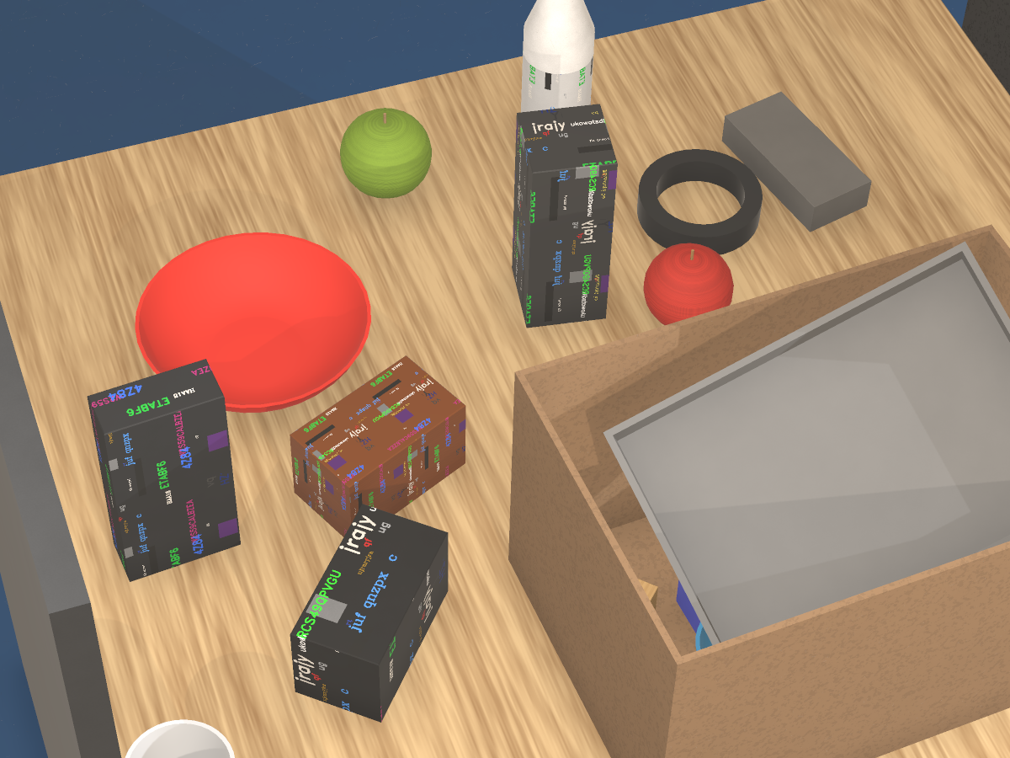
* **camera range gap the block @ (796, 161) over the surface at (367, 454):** 0.27 metres
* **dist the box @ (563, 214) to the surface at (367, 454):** 0.25 metres
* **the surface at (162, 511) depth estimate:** 1.74 metres
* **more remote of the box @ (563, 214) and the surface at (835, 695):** the box @ (563, 214)
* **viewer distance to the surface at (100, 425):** 1.65 metres
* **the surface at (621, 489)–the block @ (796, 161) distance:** 0.41 metres
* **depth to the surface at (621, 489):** 1.78 metres
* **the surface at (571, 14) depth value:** 1.95 metres
